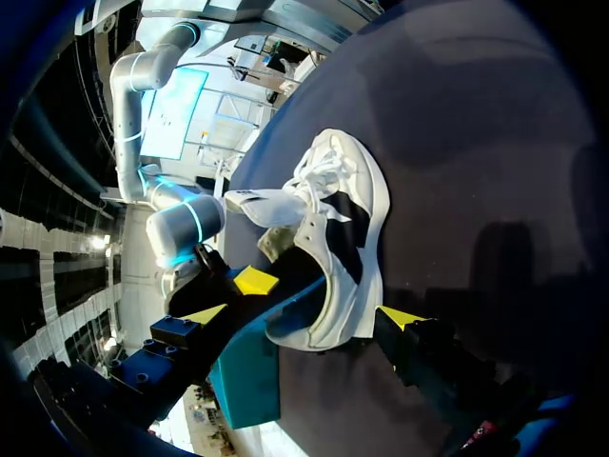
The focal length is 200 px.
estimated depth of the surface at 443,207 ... 16.2 cm
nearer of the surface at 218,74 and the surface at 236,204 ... The surface at 236,204
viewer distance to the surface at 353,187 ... 21.5 cm
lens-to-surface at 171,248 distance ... 19.7 cm
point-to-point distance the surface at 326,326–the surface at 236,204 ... 13.7 cm
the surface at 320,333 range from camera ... 17.4 cm
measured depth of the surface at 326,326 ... 17.5 cm
